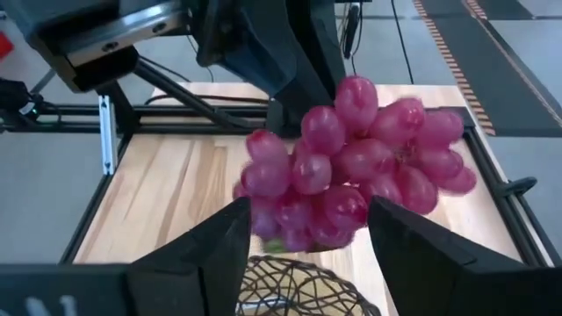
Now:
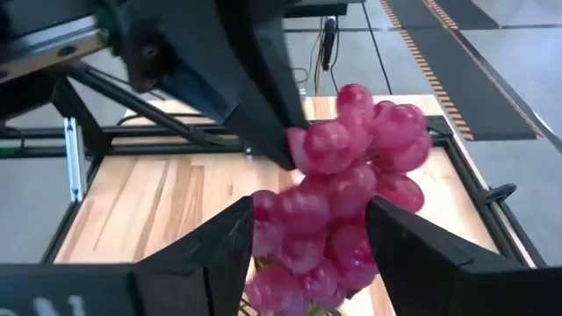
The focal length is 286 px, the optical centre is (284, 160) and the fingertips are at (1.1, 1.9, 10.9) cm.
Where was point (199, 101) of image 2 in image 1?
[255, 75]
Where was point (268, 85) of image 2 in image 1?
[320, 62]
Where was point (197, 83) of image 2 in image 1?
[255, 59]
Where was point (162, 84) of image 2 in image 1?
[225, 59]
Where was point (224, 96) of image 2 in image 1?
[282, 69]
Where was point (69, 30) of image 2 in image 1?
[162, 10]
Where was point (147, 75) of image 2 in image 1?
[216, 50]
